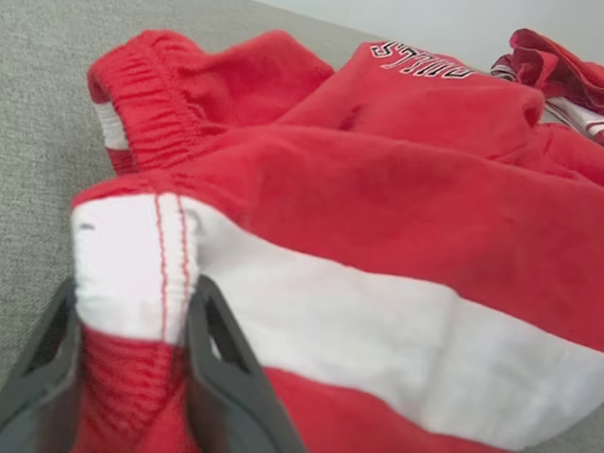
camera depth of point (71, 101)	19 cm.
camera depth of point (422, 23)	70 cm.
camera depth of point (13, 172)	16 cm.
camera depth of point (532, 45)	52 cm.
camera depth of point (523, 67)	52 cm.
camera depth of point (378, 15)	67 cm.
